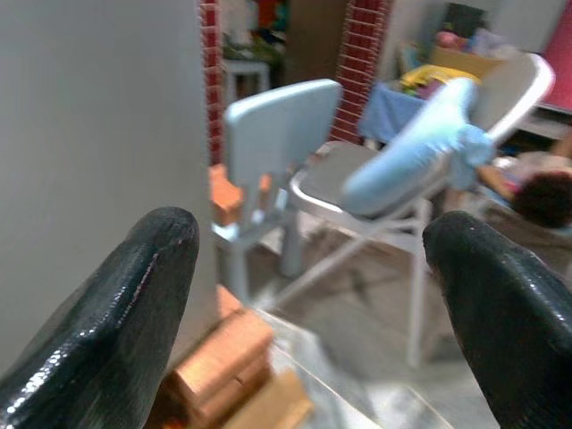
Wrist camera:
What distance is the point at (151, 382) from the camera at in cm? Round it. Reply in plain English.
The distance between the lens and the point at (151, 382) is 8 centimeters.
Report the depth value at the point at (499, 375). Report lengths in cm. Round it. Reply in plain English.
As far as I can tell, the point at (499, 375) is 7 centimeters from the camera.
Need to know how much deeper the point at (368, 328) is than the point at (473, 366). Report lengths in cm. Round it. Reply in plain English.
From the camera, the point at (368, 328) is more distant than the point at (473, 366) by 93 centimeters.
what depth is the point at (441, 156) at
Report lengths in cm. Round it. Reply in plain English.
From where the picture was taken, the point at (441, 156) is about 62 centimeters away.
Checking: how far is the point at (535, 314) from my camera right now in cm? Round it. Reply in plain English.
From where the picture was taken, the point at (535, 314) is about 6 centimeters away.
